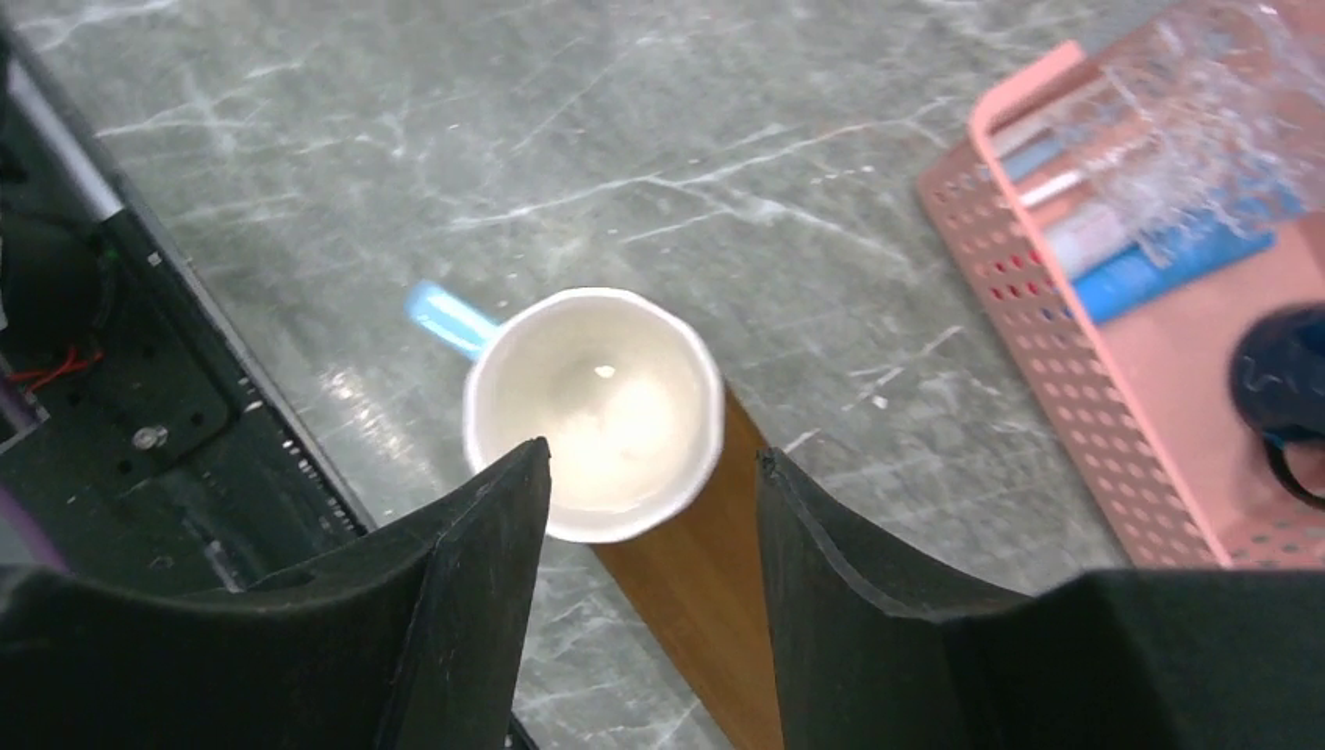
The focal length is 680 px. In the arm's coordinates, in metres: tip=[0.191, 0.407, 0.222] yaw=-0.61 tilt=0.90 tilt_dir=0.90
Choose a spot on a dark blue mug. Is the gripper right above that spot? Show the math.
Dark blue mug: pixel (1277, 374)
Going straight down, the gripper lands at: (641, 429)
Error right in the picture ≈ 0.344 m
Error up in the picture ≈ 0.023 m
Picture right, in the arm's axes = (cos(yaw), sin(yaw)) = (cos(-0.61), sin(-0.61)) = (0.820, -0.573)
Picture up, in the arm's axes = (-sin(yaw), cos(yaw)) = (0.573, 0.820)
Move = error right · picture right + error up · picture up = 0.344 · (0.820, -0.573) + 0.023 · (0.573, 0.820) = (0.295, -0.178) m
Target = tip + move = (0.191, 0.407) + (0.295, -0.178) = (0.486, 0.229) m
Length of the move = √(0.295² + (-0.178)²) = 0.345 m
Lined up (within 0.02 m)? 0.345 ≥ 0.02, so no
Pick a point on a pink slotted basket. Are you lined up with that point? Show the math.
Pink slotted basket: pixel (1128, 430)
Going straight down, the gripper lands at: (641, 429)
Error right in the picture ≈ 0.226 m
Error up in the picture ≈ -0.004 m
Picture right, in the arm's axes = (cos(yaw), sin(yaw)) = (cos(-0.61), sin(-0.61)) = (0.820, -0.573)
Picture up, in the arm's axes = (-sin(yaw), cos(yaw)) = (0.573, 0.820)
Move = error right · picture right + error up · picture up = 0.226 · (0.820, -0.573) + (-0.004) · (0.573, 0.820) = (0.183, -0.133) m
Target = tip + move = (0.191, 0.407) + (0.183, -0.133) = (0.374, 0.274) m
Length of the move = √(0.183² + (-0.133)²) = 0.226 m
Lined up (within 0.02 m)? 0.226 ≥ 0.02, so no
